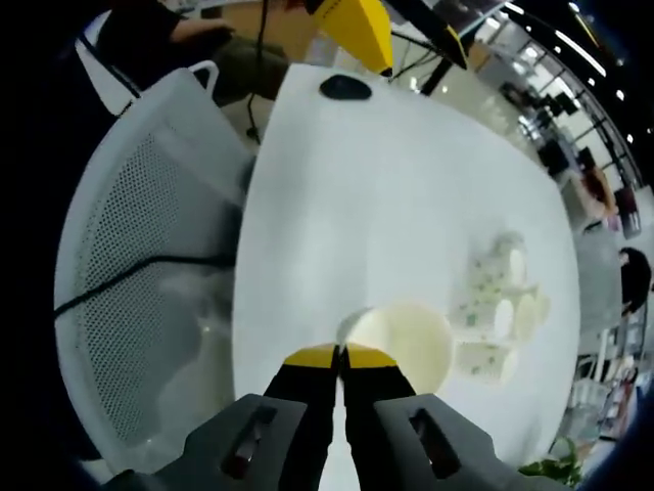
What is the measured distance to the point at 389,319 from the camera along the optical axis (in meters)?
0.115

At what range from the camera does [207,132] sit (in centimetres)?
17.7

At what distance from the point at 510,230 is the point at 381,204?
0.321m

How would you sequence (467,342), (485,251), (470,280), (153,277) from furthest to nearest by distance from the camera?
(485,251), (470,280), (467,342), (153,277)

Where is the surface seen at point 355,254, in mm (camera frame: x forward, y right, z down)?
(259, 21, 6)

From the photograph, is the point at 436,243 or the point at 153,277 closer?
the point at 153,277

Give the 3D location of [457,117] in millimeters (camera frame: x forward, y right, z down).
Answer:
(423, 310, -342)

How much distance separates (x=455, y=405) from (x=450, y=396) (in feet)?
0.090

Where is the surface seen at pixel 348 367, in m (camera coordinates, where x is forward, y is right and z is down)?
(0.085, 0.005, 0.052)

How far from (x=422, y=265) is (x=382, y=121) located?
26.2 cm

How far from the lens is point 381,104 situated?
35.4cm

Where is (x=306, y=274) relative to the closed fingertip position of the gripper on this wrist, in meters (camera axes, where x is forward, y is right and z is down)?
(0.112, -0.046, -0.027)

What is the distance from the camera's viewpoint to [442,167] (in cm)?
34.3

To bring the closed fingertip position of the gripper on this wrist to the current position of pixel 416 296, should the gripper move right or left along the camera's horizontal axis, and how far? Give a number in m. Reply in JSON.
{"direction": "right", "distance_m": 0.091}

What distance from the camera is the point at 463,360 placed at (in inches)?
9.67

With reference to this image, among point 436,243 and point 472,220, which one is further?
point 472,220

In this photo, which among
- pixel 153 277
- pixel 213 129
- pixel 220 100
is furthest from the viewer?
pixel 220 100

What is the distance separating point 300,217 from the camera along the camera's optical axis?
25.5cm

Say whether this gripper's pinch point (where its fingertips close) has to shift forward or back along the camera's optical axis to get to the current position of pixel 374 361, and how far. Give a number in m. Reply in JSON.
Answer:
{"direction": "back", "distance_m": 0.041}

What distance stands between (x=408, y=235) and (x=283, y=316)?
190mm

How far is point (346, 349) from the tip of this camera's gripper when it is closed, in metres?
0.027

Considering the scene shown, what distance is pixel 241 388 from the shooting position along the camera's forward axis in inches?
7.39

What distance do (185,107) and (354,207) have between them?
0.762 ft

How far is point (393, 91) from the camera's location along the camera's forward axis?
1.253 feet

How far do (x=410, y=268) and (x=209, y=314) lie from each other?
10.31 inches

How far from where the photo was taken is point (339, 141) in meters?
0.301

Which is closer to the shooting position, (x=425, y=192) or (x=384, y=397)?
(x=384, y=397)
